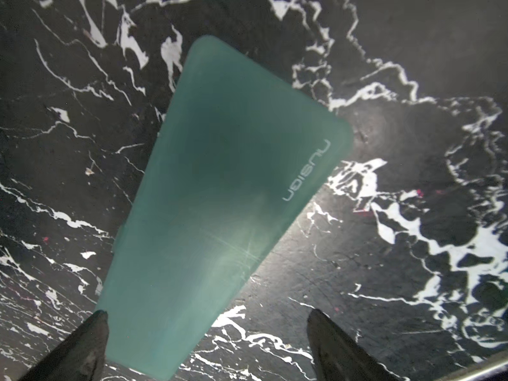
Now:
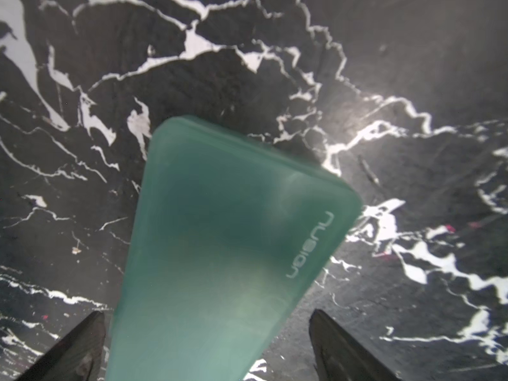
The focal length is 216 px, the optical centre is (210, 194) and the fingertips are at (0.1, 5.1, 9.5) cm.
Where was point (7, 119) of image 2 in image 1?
[49, 27]
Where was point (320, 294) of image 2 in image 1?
[303, 244]
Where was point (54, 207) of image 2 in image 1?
[76, 124]
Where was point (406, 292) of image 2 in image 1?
[376, 250]
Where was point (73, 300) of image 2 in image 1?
[77, 224]
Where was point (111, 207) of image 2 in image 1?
[130, 131]
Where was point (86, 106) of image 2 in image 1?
[126, 26]
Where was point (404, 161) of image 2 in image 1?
[391, 124]
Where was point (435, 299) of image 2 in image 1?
[399, 260]
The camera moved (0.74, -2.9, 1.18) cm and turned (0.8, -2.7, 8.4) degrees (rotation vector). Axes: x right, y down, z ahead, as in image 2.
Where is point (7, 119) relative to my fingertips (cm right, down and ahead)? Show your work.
In image 1: (49, 27)
Lens distortion: small, but non-square pixels can throw off triangulation
Estimated depth ≈ 9.1 cm
Right of the camera ≈ -8.5 cm
Down from the camera ≈ -2.9 cm
From the fingertips = (right, down, depth) − fingertips = (-8.5, -2.9, 9.1) − (0.1, 5.1, 9.5) = (-8.6, -8.0, -0.4) cm
Between the fingers? no
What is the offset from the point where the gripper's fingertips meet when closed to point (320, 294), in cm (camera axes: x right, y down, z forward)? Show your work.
In image 1: (303, 244)
Lens distortion: small
Without the rotation = (303, 244) rotated by (-0.8, 2.7, -8.4) degrees = (322, 233)
Parallax in y = 233 − 294 = -61 px
Pixels from centre = 233 − 194 = 39 px
Depth = (focal length × move down − pixels from centre × move ahead) ÷ parallax = (216 × (-2.9) − 39 × 1.18) ÷ (-61) = (-626.4 − 46.02) ÷ (-61) = -672.42 ÷ (-61) = 11.0 cm
Right of the camera ≈ 5.6 cm
Down from the camera ≈ 4.8 cm
From the fingertips = (right, down, depth) − fingertips = (5.6, 4.8, 11.0) − (0.1, 5.1, 9.5) = (5.5, -0.3, 1.5) cm
Between the fingers? no
